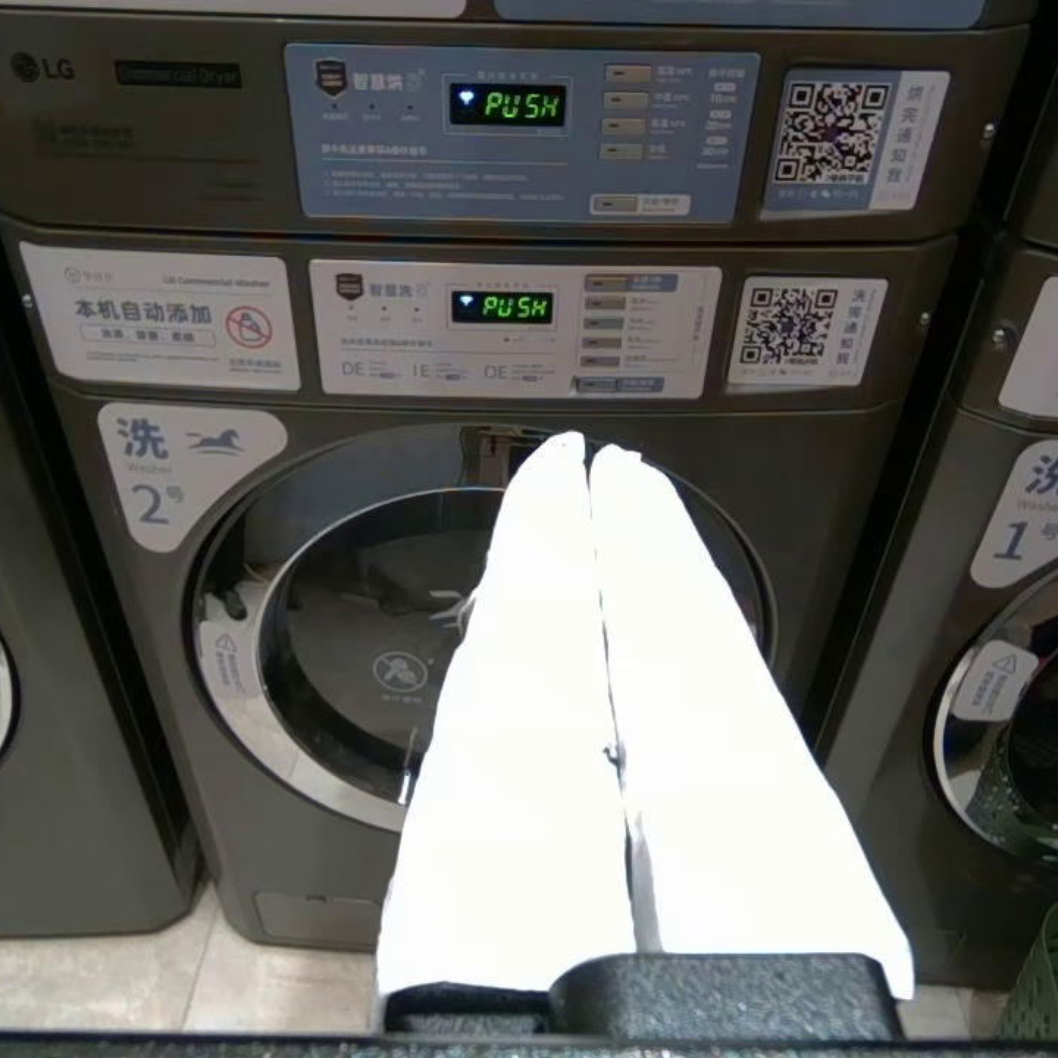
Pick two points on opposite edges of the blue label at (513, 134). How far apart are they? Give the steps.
Physical span ≈ 28.0 cm
Opposite edges: (294, 130), (745, 140)
Span in pixels = sqrt((745 - 294)^2 + (140 - 130)^2) = 451 px
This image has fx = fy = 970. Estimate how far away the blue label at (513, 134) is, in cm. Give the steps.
Depth = focal length * physical span / span in pixels = 970 * 28.0 / 451 = 60.2 cm
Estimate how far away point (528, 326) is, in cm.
68.0
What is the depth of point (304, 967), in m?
1.262
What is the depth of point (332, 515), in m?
0.808
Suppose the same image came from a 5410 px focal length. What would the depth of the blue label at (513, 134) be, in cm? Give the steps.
Depth = focal length * physical span / span in pixels = 5410 * 28.0 / 451 = 335.9 cm
